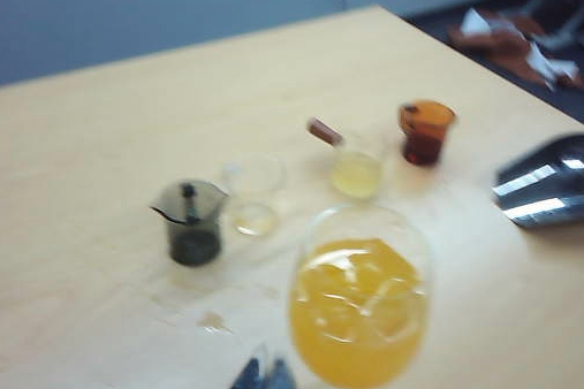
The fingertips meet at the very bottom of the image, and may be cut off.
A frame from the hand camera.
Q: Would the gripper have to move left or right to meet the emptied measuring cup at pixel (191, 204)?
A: left
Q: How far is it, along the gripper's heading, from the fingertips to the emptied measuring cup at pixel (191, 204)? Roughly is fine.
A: 14 in
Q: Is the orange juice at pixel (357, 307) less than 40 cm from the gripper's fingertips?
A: yes
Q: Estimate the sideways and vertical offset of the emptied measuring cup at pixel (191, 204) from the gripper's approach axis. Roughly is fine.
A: left: 4 in, down: 8 in
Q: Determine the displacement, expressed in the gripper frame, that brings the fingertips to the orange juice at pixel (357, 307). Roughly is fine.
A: right: 1 in, down: 4 in, forward: 5 in
